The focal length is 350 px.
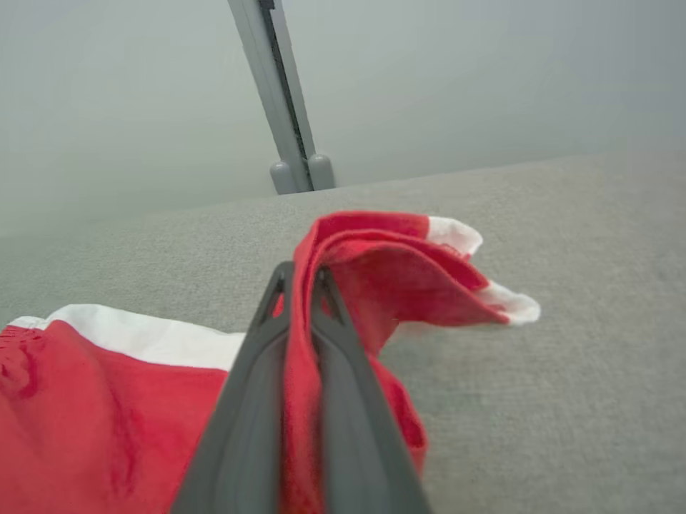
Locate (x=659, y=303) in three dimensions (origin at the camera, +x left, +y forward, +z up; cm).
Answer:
(-17.1, 20.2, -2.5)

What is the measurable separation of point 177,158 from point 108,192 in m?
0.193

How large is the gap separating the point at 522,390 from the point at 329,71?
1.554 ft

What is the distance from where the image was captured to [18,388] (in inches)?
6.32

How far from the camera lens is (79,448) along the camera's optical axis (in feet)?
0.467

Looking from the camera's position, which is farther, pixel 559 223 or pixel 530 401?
pixel 559 223

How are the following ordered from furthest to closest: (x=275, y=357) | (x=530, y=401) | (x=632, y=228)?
(x=632, y=228) > (x=530, y=401) > (x=275, y=357)

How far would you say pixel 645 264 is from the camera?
0.221m

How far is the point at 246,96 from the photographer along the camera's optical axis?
52.1cm

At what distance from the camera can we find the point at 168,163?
609mm

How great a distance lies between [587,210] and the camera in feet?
0.854

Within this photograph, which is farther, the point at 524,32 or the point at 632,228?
the point at 524,32

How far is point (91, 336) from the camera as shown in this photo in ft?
0.632

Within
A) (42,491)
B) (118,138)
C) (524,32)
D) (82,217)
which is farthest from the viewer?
(82,217)

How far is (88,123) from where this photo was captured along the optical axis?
1.817 feet

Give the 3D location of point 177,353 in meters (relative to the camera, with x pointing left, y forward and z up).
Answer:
(0.095, 0.193, -0.055)

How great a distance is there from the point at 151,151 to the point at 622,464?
0.690 m

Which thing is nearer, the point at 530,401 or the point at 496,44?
the point at 530,401

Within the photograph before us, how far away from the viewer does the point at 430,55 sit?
19.02 inches

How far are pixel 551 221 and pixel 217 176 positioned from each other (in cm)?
54.1

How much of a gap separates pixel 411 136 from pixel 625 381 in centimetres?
47.0

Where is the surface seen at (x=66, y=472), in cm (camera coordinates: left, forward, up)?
(11.8, 13.6, -9.3)

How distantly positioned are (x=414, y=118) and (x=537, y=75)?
0.552 feet
